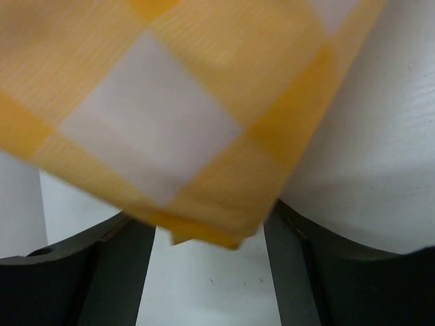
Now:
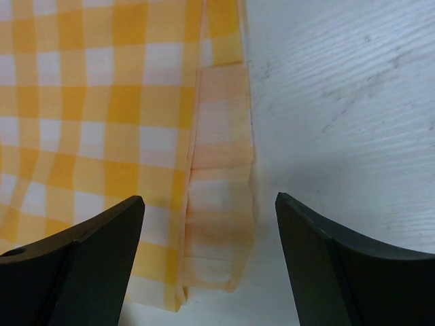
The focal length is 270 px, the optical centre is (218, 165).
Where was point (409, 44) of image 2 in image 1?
out of view
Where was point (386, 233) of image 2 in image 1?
out of view
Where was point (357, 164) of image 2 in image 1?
out of view
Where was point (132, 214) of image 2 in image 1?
on the gripper
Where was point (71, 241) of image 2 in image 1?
on the gripper
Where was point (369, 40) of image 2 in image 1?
out of view
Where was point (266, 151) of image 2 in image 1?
out of view
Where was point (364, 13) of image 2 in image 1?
out of view
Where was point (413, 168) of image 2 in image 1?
out of view
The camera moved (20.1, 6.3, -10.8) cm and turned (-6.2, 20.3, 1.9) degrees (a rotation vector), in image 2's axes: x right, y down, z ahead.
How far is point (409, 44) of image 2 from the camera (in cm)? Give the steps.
Same point in image 1: out of view, so can't triangulate
Estimated depth: about 12.5 cm
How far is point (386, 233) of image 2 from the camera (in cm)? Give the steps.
Same point in image 1: out of view, so can't triangulate
Estimated depth: about 14.0 cm
